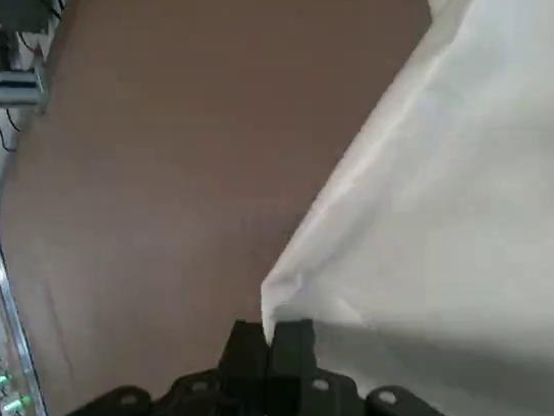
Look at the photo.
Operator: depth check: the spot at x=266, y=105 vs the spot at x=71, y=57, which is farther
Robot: The more distant is the spot at x=71, y=57.
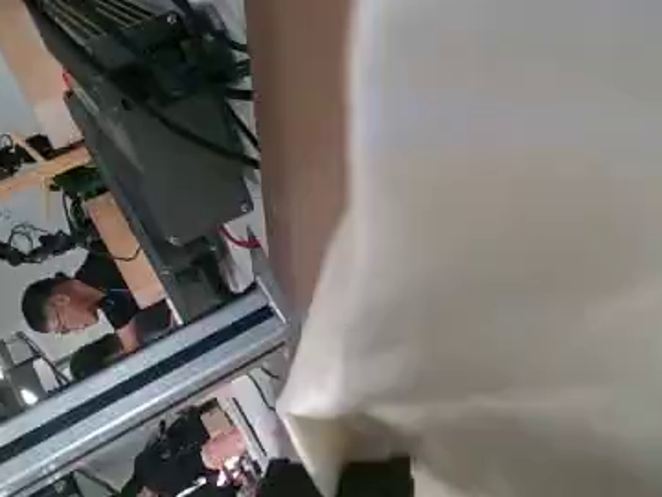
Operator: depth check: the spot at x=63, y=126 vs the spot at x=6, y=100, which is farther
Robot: The more distant is the spot at x=6, y=100.
